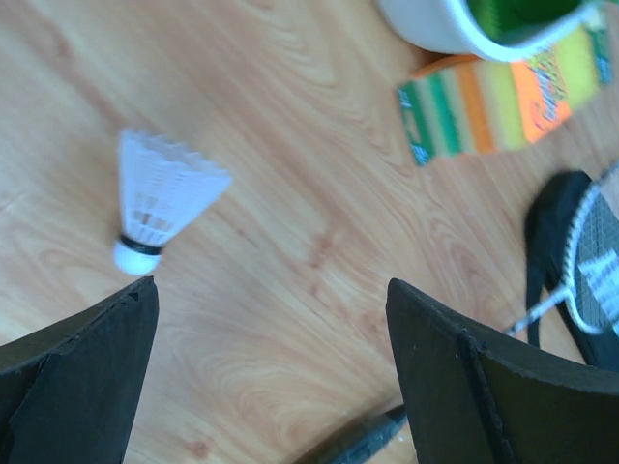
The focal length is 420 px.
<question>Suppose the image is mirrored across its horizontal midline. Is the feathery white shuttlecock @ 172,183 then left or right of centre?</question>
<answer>Left.</answer>
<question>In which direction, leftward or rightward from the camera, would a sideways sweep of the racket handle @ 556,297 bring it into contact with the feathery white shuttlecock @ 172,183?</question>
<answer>Leftward.</answer>
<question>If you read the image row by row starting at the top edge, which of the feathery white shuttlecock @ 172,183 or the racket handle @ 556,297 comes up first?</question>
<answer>The feathery white shuttlecock.</answer>
